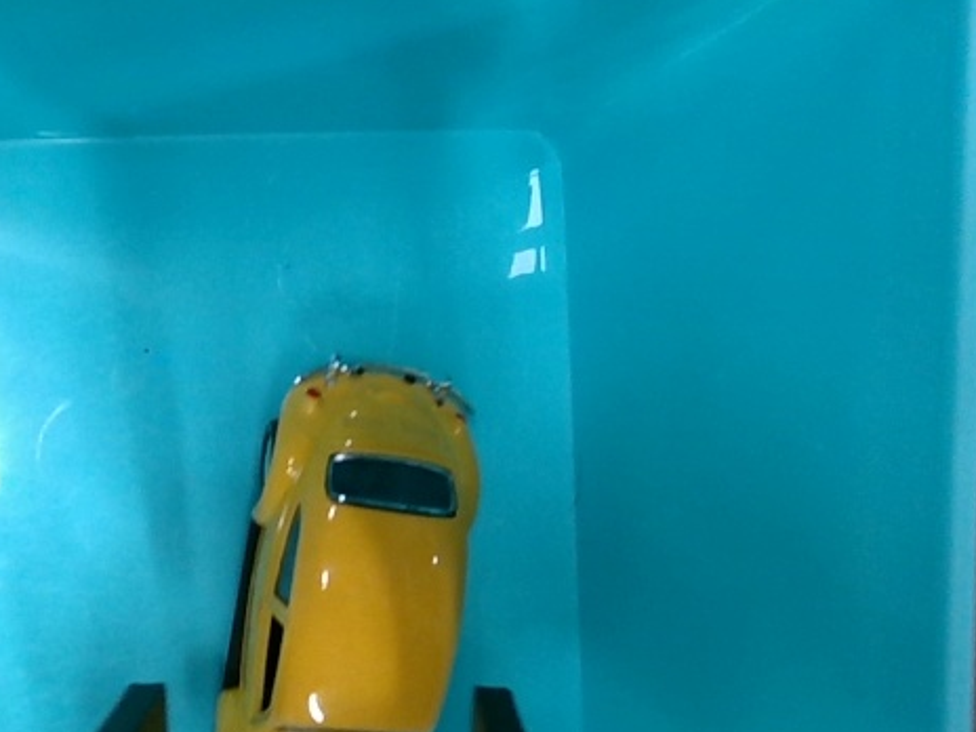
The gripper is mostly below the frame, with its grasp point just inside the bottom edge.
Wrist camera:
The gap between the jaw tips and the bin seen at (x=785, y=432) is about 10 centimeters.
